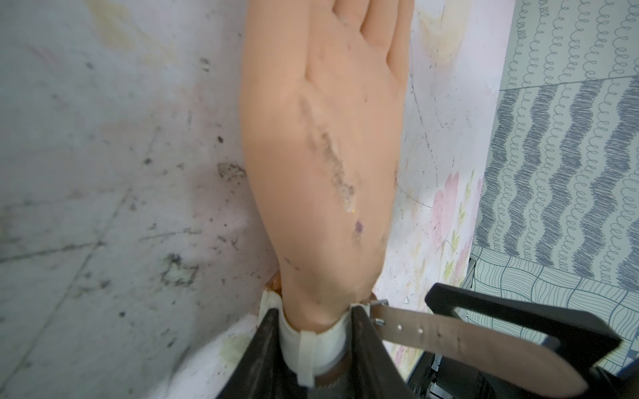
Prompt: Pick the farther one: the surface at (390,23) or the surface at (57,148). Tell me briefly.
Response: Farther: the surface at (390,23)

Prompt: Is distance camera to the surface at (212,143) smaller than 0.2 metres? Answer yes or no.
Response: Yes.

Prompt: Please report the distance between the lens and the surface at (193,253). Answer in metres. Tell me briefly.
Response: 0.081 metres from the camera.

Prompt: How much more remote from the camera is the surface at (433,273) than the surface at (181,218) (metres)? Tell me briefly.
Response: Roughly 0.245 metres.

Prompt: How far from the camera would you say the surface at (230,75) is (metres)? Tell me briefly.
Response: The surface at (230,75) sits about 0.080 metres away.

Prompt: Distance between the surface at (193,253) and the surface at (230,75) please
Answer in metres. Tell me briefly.
Response: It's about 0.061 metres.

